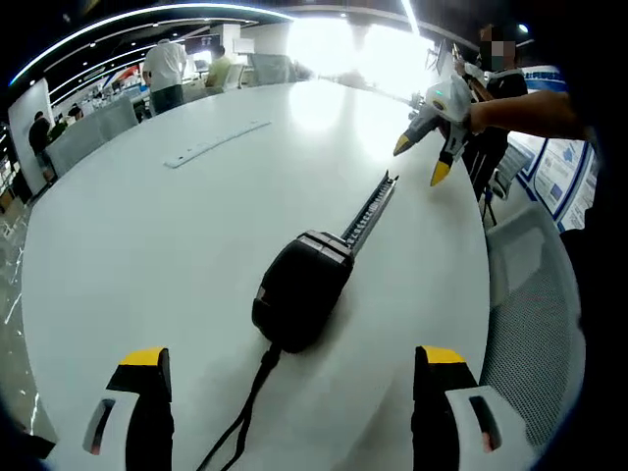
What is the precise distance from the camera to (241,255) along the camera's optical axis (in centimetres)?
21.7

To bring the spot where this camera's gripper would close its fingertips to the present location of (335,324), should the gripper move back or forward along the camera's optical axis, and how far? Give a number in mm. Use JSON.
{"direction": "forward", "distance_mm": 64}

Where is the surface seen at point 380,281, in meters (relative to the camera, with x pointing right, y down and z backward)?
(0.079, 0.037, -0.209)

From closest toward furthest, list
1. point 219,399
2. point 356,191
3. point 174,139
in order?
point 219,399, point 356,191, point 174,139

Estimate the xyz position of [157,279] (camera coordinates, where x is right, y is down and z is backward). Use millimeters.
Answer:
(-166, 37, -189)

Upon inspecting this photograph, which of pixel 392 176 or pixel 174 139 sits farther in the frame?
pixel 174 139

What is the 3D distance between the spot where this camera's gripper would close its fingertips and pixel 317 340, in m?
0.06

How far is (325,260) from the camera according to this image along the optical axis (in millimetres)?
125

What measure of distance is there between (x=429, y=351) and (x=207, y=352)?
0.17 m

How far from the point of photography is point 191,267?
0.20m

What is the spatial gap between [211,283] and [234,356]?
0.257 ft

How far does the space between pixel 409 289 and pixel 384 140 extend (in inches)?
16.08

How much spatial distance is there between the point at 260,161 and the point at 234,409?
0.35 meters

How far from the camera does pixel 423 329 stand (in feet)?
0.58

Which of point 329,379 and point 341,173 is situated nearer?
point 329,379

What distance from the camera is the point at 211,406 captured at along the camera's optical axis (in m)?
0.12

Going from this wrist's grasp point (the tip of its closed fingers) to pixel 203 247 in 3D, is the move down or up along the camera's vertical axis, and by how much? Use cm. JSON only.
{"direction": "up", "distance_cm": 5.7}

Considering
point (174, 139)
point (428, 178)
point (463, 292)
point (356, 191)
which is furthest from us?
point (174, 139)

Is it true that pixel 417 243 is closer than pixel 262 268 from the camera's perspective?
No

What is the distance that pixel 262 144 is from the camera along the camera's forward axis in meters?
0.38

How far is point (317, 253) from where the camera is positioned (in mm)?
126

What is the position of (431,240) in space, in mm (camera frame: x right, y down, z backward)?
(174, -8, -250)

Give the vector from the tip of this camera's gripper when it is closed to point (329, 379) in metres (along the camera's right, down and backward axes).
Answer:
(0.017, 0.053, -0.033)

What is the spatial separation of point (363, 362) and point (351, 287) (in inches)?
2.97

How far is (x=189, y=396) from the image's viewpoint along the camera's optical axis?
124 mm

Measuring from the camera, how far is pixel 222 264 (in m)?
0.21

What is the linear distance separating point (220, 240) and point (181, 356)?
0.443ft
